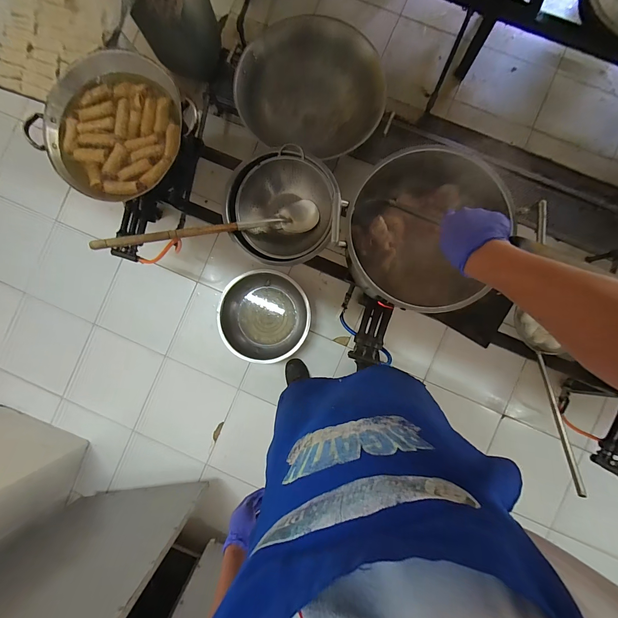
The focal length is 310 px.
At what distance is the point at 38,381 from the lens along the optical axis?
1.400 meters

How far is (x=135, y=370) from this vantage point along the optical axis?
143.6cm

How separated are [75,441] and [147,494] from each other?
43.5cm

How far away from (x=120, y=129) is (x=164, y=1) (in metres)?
0.522

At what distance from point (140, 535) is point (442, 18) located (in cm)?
245.8

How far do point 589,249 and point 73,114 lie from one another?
6.752ft

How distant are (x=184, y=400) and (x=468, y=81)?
1.982 metres

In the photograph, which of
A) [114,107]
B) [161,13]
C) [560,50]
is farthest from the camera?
[560,50]

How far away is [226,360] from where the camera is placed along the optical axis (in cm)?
141.9

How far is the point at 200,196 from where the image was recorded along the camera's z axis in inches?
55.87

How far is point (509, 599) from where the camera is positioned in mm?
169

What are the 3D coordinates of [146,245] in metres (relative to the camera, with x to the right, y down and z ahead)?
(-0.624, -0.245, 1.176)

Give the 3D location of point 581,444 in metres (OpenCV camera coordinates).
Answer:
(1.145, 0.569, 1.282)

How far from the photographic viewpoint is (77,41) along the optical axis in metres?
1.052

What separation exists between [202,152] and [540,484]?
1.990 m

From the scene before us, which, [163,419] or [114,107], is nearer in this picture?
[114,107]

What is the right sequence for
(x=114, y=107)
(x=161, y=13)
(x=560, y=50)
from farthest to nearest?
(x=560, y=50)
(x=161, y=13)
(x=114, y=107)

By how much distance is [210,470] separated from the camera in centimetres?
139.7

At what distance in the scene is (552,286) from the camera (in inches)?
12.63

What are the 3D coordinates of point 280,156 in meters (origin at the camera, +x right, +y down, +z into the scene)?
(-0.098, -0.521, 1.042)

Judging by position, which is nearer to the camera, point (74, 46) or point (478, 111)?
point (74, 46)

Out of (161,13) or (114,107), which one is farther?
(161,13)

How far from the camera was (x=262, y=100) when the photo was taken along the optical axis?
4.347 ft
